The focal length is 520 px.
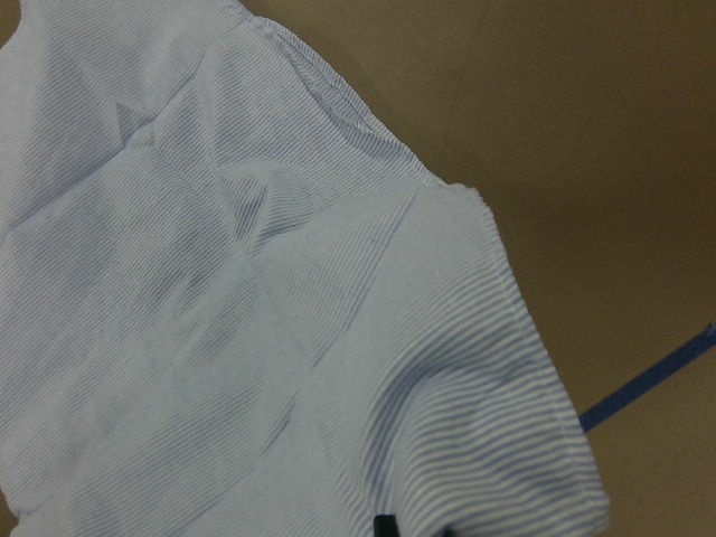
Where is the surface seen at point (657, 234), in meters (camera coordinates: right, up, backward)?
(0.163, 0.018, -0.282)

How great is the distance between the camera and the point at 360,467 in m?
0.167

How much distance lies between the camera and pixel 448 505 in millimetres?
140

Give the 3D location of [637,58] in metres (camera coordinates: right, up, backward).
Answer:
(0.156, 0.117, -0.291)

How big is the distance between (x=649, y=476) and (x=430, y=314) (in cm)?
20.0

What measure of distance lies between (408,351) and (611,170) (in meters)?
0.192

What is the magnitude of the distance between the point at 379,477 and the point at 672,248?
8.47 inches

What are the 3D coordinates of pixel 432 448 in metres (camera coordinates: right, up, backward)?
(0.021, -0.052, -0.150)

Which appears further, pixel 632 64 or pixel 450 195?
pixel 632 64

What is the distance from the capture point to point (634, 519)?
0.915 ft

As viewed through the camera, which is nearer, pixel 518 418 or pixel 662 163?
pixel 518 418

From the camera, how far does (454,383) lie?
160 mm

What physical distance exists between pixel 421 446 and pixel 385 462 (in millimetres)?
19

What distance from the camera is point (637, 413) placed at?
28.1 centimetres

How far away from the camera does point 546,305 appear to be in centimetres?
28.9

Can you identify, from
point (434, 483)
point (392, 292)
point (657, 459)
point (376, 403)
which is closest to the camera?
point (434, 483)

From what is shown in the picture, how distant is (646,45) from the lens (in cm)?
29.1

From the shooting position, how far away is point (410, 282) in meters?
0.183

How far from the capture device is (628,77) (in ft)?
0.953

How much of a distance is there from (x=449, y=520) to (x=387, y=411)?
0.037m

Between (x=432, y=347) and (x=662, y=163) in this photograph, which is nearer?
(x=432, y=347)

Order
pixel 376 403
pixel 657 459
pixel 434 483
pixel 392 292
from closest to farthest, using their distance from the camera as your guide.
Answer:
pixel 434 483 → pixel 376 403 → pixel 392 292 → pixel 657 459
